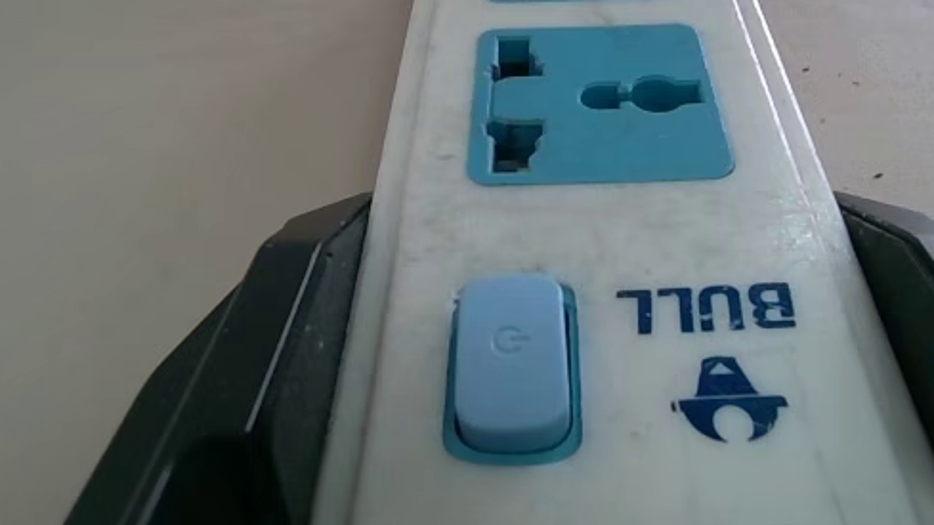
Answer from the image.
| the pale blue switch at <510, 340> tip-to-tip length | 2 centimetres. |
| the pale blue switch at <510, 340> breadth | 1 centimetre. |
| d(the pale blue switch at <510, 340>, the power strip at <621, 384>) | 1 centimetre. |
